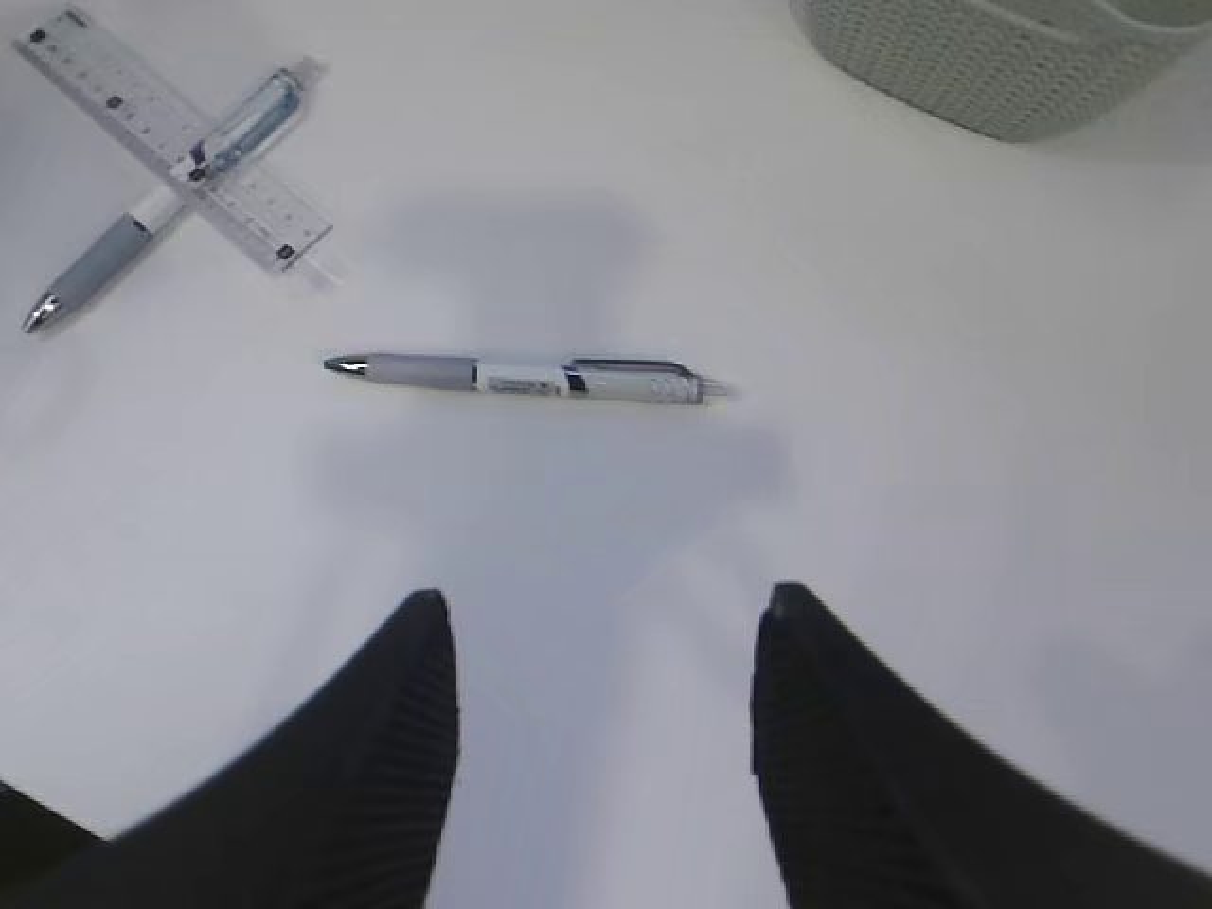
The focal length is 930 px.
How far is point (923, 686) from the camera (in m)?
0.327
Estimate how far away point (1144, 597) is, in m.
0.339
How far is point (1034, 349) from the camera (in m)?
0.364
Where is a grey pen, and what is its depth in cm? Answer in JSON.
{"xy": [608, 379], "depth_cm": 34.1}
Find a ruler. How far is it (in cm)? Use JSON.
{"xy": [254, 209], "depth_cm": 35.4}
